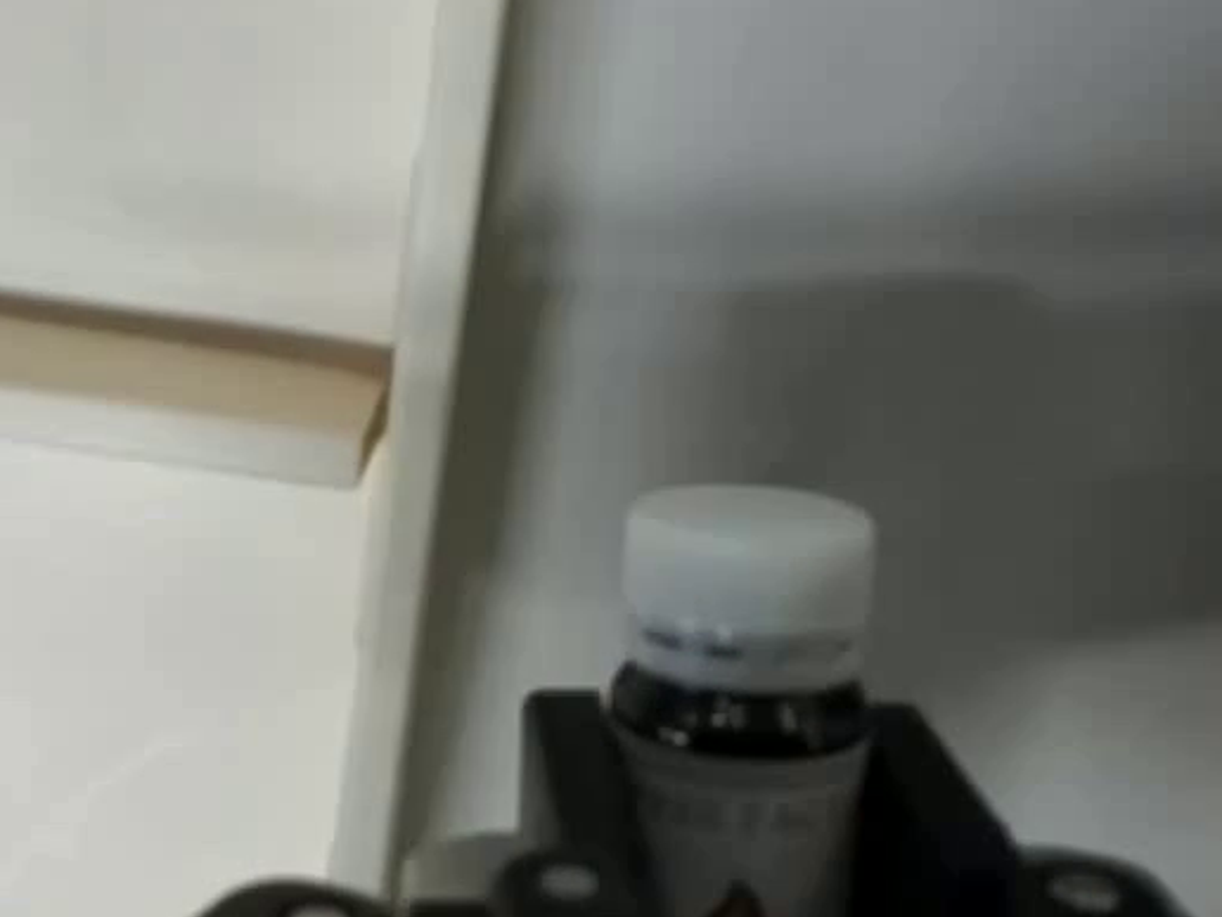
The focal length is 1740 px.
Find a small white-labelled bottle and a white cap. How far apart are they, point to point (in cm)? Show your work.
Small white-labelled bottle: at (742, 716), depth ≈ 15.8 cm
White cap: at (742, 558), depth ≈ 15.6 cm
Gap in the image plane ≈ 1.4 cm
Depth gap = 15.8 − 15.6 = 0.2 cm
Total distance = √(gap in the image plane² + depth gap²) = √(1.4² + 0.2²) = 1.4 cm
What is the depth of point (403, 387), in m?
0.204
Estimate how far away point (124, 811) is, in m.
0.225
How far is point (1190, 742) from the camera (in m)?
0.212
